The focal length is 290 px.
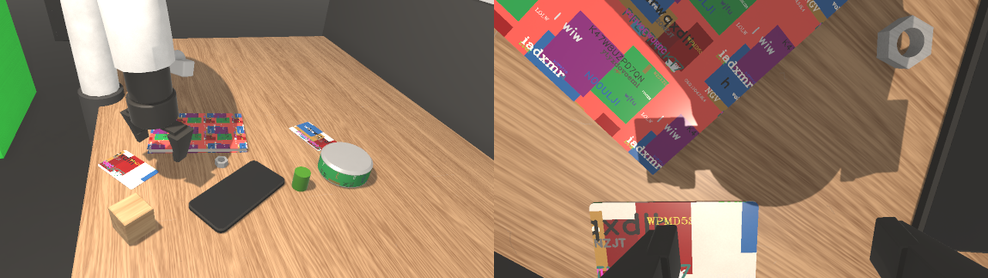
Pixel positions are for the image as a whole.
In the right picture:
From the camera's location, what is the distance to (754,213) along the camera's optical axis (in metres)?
0.153

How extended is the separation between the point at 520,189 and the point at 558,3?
9.1cm

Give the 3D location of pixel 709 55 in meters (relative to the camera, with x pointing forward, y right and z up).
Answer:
(0.122, -0.013, 0.035)

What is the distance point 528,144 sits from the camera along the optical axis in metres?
0.137

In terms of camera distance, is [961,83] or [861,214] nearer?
[961,83]

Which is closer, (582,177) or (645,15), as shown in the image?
(645,15)

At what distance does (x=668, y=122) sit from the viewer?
5.05 inches

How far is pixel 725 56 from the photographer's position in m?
0.122

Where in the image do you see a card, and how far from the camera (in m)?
[702, 234], 0.154 m

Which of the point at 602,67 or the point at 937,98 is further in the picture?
the point at 937,98

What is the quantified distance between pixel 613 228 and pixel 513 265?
1.149 metres

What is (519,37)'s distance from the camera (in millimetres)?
115

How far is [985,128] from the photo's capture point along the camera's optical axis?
14.1cm

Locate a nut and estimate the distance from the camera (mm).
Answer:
(916,44), 130 mm

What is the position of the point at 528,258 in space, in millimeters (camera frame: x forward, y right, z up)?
(152, -112, -63)

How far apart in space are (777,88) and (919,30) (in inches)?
2.55

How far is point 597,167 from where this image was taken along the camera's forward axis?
142 mm

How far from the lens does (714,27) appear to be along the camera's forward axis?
0.390ft
